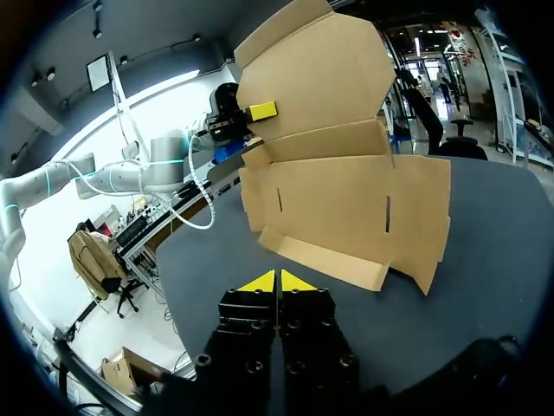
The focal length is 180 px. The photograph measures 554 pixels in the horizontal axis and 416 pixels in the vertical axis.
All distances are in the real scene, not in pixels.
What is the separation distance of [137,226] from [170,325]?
88.3 centimetres

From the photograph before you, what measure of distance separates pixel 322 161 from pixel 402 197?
0.360ft

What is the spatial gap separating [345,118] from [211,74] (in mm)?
4167

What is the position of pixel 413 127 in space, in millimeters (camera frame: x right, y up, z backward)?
(1857, 1110, -1830)

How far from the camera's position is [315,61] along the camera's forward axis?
15.5 cm

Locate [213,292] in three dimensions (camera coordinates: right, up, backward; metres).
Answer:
(-0.122, -0.156, -0.298)

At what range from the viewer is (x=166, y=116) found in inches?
100.43

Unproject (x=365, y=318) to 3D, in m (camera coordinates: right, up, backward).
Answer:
(0.100, -0.127, -0.165)

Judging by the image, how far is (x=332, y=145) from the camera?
20.2 centimetres

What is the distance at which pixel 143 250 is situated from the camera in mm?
2108

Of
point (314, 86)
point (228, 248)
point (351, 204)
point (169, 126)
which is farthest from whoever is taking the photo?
point (169, 126)

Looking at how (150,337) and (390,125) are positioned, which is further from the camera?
(390,125)

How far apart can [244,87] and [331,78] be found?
169mm

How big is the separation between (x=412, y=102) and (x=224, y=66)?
144.81 inches

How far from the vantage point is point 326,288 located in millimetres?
226

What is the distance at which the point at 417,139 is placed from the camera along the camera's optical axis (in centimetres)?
194.6

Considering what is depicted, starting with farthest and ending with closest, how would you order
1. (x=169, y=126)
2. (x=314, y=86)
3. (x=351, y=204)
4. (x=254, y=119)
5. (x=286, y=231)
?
(x=169, y=126)
(x=286, y=231)
(x=254, y=119)
(x=351, y=204)
(x=314, y=86)

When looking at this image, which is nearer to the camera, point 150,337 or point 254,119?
point 254,119

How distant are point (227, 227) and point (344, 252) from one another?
1.158 ft

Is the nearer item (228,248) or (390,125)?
(228,248)

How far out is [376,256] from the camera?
0.688 ft

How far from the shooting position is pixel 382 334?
0.138 metres

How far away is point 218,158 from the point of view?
91.12 inches
